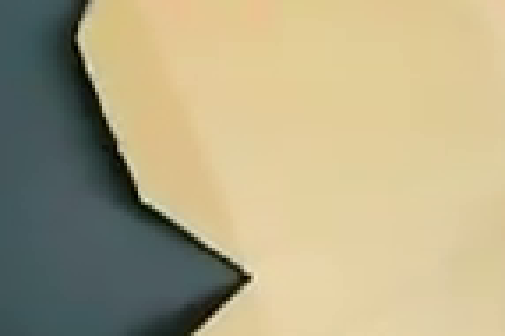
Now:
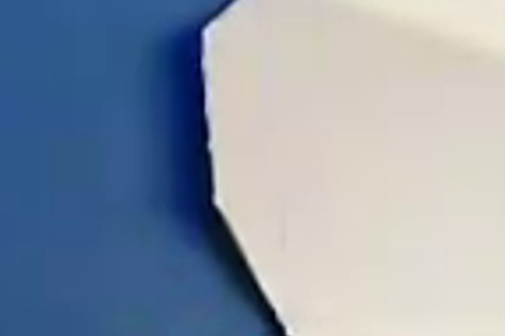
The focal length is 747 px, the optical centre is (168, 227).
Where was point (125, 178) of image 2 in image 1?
[49, 87]
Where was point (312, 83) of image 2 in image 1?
[254, 23]
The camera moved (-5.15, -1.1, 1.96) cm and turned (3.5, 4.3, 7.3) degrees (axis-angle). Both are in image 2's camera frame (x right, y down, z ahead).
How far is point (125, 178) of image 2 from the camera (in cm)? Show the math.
In image 1: (49, 87)
Lens distortion: small
Without the rotation = (49, 87) rotated by (-3.5, -4.3, -7.3) degrees = (-22, 152)
Disparity in x = -22 − 125 = -147 px
Pixels from centre = -22 − 168 = -190 px
Depth = (focal length × move right − pixels from centre × move ahead) / disparity = (747 × (-5.15) − (-190) × 1.96) / (-147) = (-3847.05 − (-372.4)) / (-147) = -3474.65 / (-147) = 23.6 cm
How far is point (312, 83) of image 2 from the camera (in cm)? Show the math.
In image 1: (254, 23)
Lens distortion: too large to triangulate
Depth ≈ 27.3 cm
